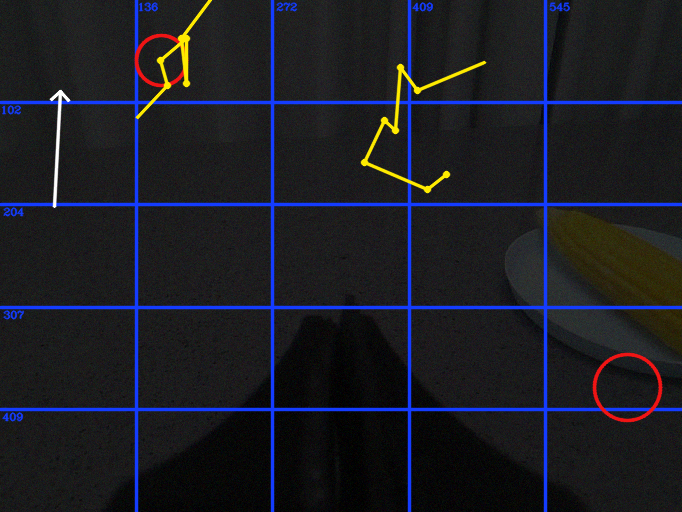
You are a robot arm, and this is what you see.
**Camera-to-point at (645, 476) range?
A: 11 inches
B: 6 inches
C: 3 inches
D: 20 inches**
A

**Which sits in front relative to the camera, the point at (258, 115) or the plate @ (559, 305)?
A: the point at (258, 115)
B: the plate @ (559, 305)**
B

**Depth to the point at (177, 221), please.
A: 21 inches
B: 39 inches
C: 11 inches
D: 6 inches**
A

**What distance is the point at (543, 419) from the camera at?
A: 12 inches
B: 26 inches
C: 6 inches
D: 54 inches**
A

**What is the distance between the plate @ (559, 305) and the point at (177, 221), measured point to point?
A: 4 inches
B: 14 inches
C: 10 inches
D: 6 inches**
B

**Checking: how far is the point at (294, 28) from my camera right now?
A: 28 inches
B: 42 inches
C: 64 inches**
A

